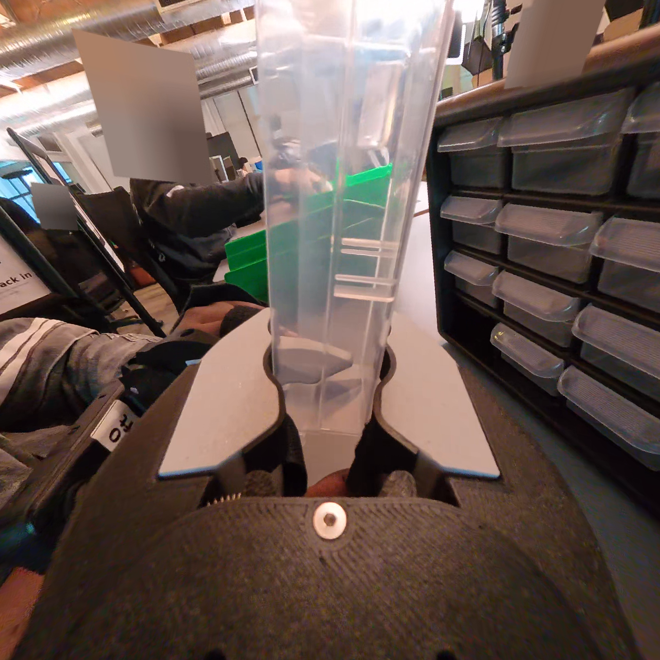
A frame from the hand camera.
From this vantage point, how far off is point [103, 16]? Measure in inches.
Around 119.2 in.
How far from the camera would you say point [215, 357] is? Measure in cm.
Around 9.4 cm.
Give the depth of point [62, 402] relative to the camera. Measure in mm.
Around 327 mm.
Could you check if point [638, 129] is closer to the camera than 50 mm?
No.
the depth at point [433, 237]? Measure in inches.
Around 9.7 in.
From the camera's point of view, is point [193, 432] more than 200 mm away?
No.
